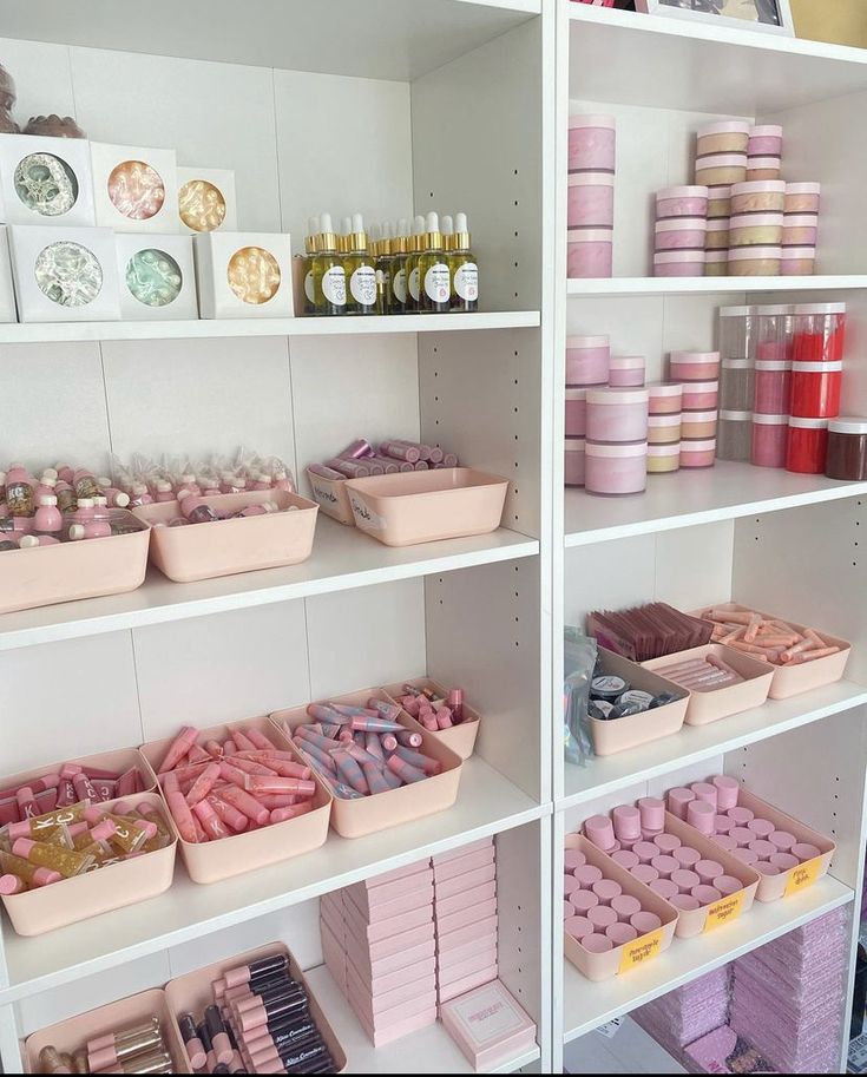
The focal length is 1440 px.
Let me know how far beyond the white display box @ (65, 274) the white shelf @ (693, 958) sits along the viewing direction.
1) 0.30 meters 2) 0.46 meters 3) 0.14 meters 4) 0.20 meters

2

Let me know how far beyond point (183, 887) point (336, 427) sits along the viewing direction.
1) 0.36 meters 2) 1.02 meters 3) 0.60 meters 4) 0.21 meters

4

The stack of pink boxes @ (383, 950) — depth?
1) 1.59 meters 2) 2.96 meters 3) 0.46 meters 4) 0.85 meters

1

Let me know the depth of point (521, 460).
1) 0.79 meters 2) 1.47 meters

2

